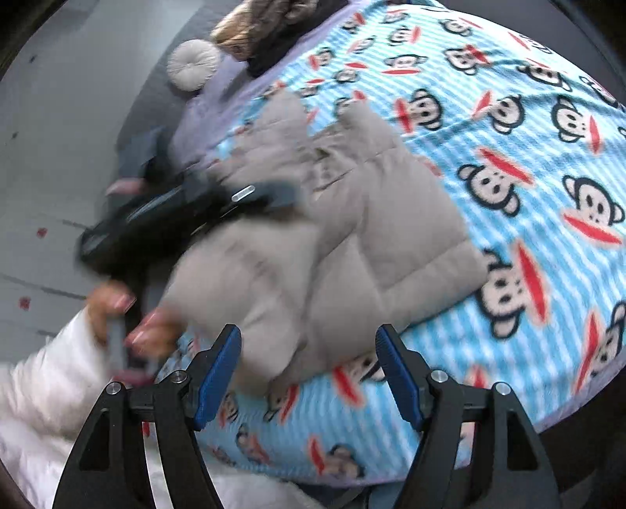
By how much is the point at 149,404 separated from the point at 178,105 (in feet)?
5.90

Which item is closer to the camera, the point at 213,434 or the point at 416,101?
the point at 416,101

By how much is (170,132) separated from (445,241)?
1.85 m

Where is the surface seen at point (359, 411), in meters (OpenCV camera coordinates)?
(0.044, 0.121, 0.176)

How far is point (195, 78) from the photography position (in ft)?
3.25

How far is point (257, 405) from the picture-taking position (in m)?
0.25

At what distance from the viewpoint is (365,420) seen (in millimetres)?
170

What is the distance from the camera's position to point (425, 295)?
169mm

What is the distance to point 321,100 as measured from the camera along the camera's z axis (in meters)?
0.36

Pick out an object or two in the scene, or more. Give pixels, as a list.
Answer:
- blanket [527, 165]

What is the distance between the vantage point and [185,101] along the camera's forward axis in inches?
46.04

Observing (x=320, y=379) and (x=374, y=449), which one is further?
(x=320, y=379)

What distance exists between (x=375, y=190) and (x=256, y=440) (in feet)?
1.03

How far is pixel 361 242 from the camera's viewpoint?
0.669 ft

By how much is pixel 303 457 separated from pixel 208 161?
750 millimetres

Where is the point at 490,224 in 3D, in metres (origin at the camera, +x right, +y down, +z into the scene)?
(0.162, -0.039, 0.168)

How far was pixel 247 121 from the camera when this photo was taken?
1.681ft

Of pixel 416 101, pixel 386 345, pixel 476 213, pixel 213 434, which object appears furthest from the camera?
pixel 213 434
